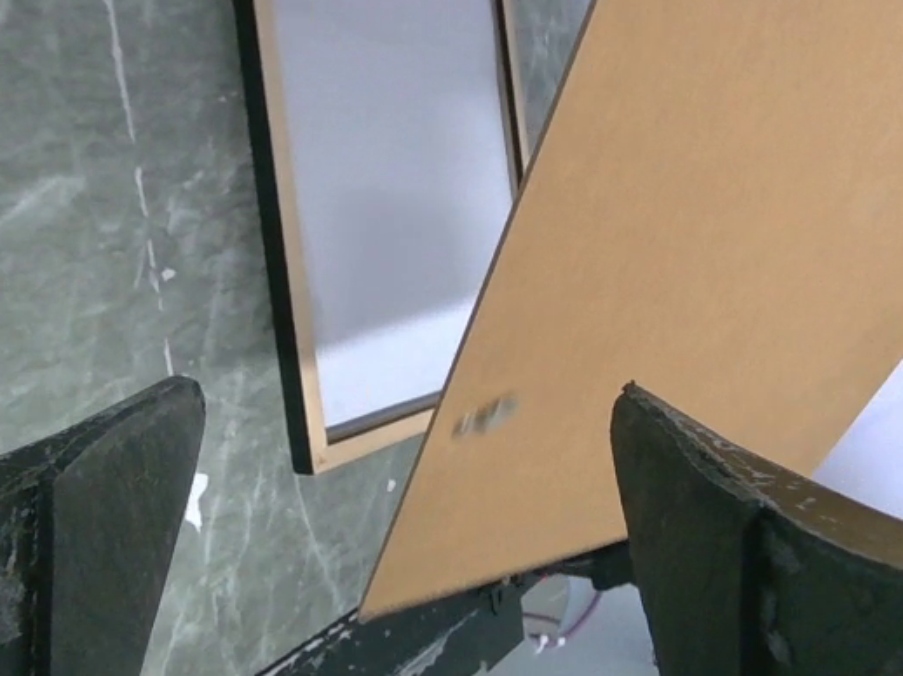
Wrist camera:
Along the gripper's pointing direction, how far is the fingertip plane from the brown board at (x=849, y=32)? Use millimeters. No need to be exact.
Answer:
About 118 mm.
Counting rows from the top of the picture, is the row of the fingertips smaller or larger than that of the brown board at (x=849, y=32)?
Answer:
The row number is larger for the fingertips.
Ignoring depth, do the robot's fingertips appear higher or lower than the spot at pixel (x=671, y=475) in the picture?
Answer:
In the picture, the robot's fingertips appear higher than the spot at pixel (x=671, y=475).
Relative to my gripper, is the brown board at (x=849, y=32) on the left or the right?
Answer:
Right, judging by the image.
